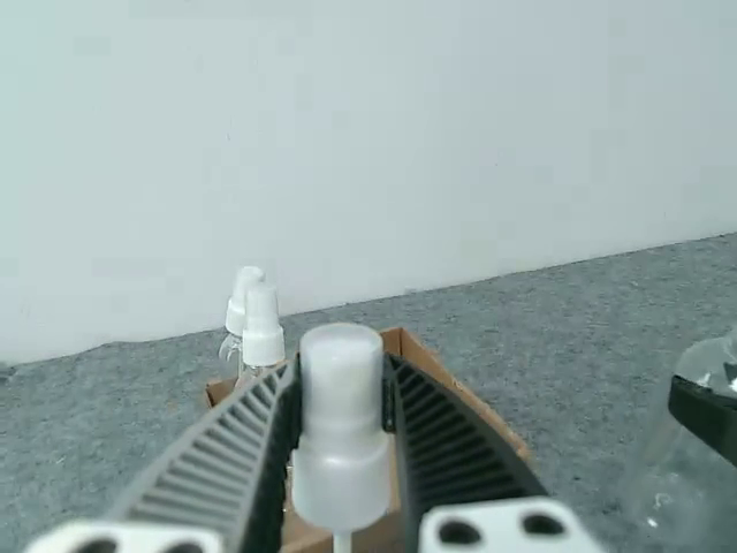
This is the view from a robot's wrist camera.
the depth at the surface at (423,57)?
Options: 46.9 cm | 96.1 cm
46.9 cm
Tell me the distance between the surface at (493,206) and the surface at (111,256).
Options: 38.2 cm | 82.9 cm | 180.2 cm | 17.6 cm
38.2 cm
please estimate depth for the surface at (610,535)
Options: 7.8 cm | 30.4 cm | 60.1 cm | 15.4 cm
30.4 cm
What is the depth value of the surface at (405,78)?
Options: 23.8 cm | 47.4 cm | 12.0 cm
47.4 cm
What's the distance from my viewpoint to the surface at (111,256)?
Options: 78.0 cm | 46.8 cm
46.8 cm
Tell me how far into the scene the surface at (363,157) sits, measured from the camera.
Options: 49.5 cm | 33.6 cm
49.5 cm
Is the distance from the camera to the surface at (493,206) greater than the distance to the surface at (147,512)?
Options: No | Yes
Yes
Tell me how far it is between the surface at (405,78) and the surface at (147,512).
Options: 45.6 cm | 65.2 cm
45.6 cm
